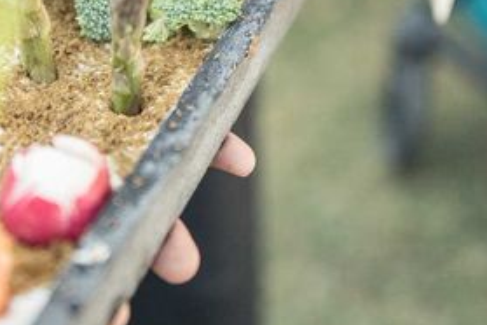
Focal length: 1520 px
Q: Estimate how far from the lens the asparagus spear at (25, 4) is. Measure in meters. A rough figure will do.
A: Around 0.45 meters
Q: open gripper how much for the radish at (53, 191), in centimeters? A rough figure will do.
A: Around 3 centimeters
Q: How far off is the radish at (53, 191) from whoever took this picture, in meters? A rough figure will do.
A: Around 0.41 meters
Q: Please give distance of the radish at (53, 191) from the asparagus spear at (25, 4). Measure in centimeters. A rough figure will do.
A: Around 7 centimeters
